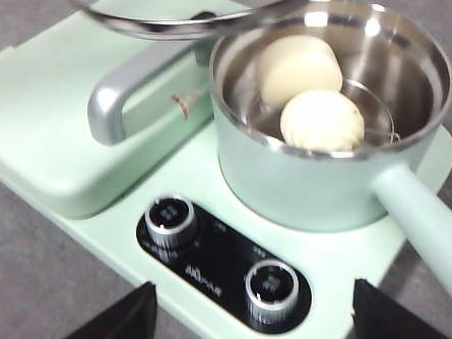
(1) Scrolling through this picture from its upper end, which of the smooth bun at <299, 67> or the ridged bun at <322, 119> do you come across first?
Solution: The smooth bun.
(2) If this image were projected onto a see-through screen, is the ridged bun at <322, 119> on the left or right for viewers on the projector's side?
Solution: Right.
